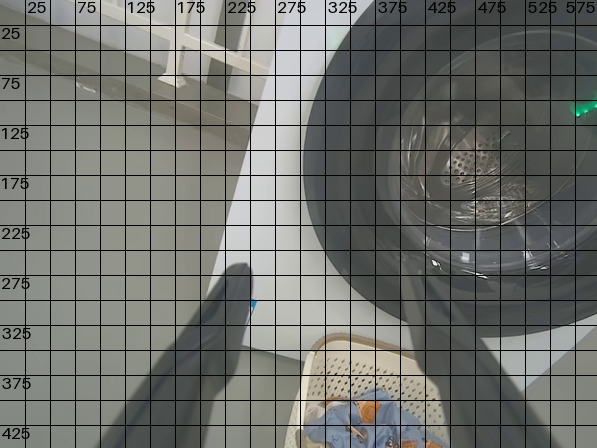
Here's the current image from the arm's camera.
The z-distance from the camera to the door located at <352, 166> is forty-one centimetres.
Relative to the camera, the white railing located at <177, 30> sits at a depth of one hundred seven centimetres.
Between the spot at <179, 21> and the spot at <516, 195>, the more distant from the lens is the spot at <179, 21>.
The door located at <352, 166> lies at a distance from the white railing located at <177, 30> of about ninety-one centimetres.
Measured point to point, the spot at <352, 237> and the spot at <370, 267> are five centimetres apart.
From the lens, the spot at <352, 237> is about forty-six centimetres away.
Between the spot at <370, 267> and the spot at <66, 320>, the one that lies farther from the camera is the spot at <66, 320>.
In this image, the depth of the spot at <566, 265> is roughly forty-six centimetres.
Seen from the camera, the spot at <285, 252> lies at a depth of fifty-two centimetres.
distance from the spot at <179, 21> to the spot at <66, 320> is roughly eighty-four centimetres
